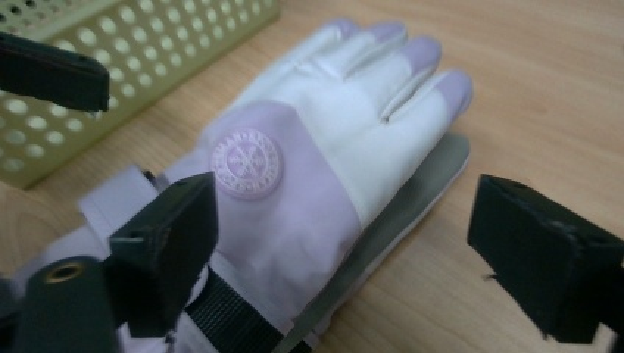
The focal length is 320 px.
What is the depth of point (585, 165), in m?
0.189
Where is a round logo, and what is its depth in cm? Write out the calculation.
Location: (246, 155)
Endpoints: (212, 163), (280, 163)
Apparent size = 280 - 212 = 68 px
True size ≈ 2.6 cm
Depth = focal length · true size / apparent size = 320 · 2.6 / 68 = 12.2 cm
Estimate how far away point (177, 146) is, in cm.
23.8
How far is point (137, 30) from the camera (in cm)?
22.6
